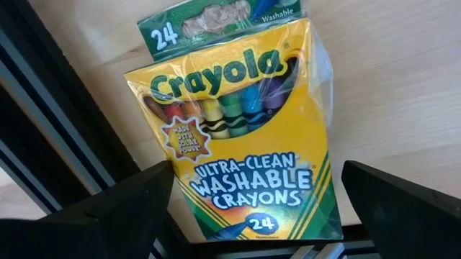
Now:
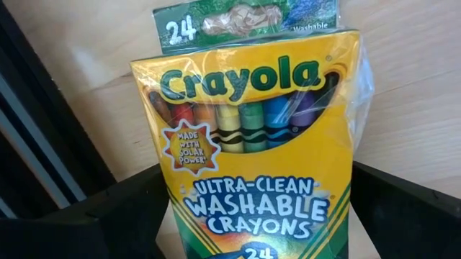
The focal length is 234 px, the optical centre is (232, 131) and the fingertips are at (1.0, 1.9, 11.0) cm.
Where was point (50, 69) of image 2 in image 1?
[60, 44]
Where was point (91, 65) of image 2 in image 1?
[100, 40]
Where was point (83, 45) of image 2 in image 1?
[91, 22]
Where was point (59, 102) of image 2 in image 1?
[73, 78]
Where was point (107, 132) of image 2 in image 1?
[118, 106]
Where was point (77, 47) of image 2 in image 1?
[86, 23]
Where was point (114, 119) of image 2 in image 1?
[124, 95]
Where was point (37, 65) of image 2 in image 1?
[50, 40]
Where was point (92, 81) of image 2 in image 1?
[102, 56]
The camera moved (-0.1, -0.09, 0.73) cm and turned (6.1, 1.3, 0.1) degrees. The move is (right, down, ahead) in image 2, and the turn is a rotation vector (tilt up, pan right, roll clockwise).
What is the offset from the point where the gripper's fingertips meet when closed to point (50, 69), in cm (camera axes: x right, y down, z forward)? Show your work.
In image 1: (60, 44)
Lens distortion: small
Corrected for the turn = (60, 44) rotated by (-6.1, -1.3, -0.1) degrees = (57, 70)
Disparity in x = 57 - 50 = 7 px, too small to triangulate
Depth by eye ≈ 12.3 cm
Right of the camera = (x - centre x) * depth / focal length = (50 - 232) * 12.3 / 234 = -9.6 cm
Down from the camera = (y - centre y) * depth / focal length = (69 - 131) * 12.3 / 234 = -3.3 cm
From the fingertips = (right, down, depth) - fingertips = (-9.6, -3.3, 12.3) - (1.0, 1.9, 11.0) = (-10.6, -5.2, 1.3) cm
Between the fingers? no
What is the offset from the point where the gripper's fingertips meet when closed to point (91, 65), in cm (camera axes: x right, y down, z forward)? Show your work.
In image 1: (100, 40)
Lens distortion: small
Corrected for the turn = (100, 40) rotated by (-6.1, -1.3, -0.1) degrees = (98, 67)
Disparity in x = 98 - 91 = 7 px, too small to triangulate
Depth by eye ≈ 11.7 cm
Right of the camera = (x - centre x) * depth / focal length = (91 - 232) * 11.7 / 234 = -7.0 cm
Down from the camera = (y - centre y) * depth / focal length = (65 - 131) * 11.7 / 234 = -3.3 cm
From the fingertips = (right, down, depth) - fingertips = (-7.0, -3.3, 11.7) - (1.0, 1.9, 11.0) = (-8.0, -5.2, 0.7) cm
Between the fingers? no
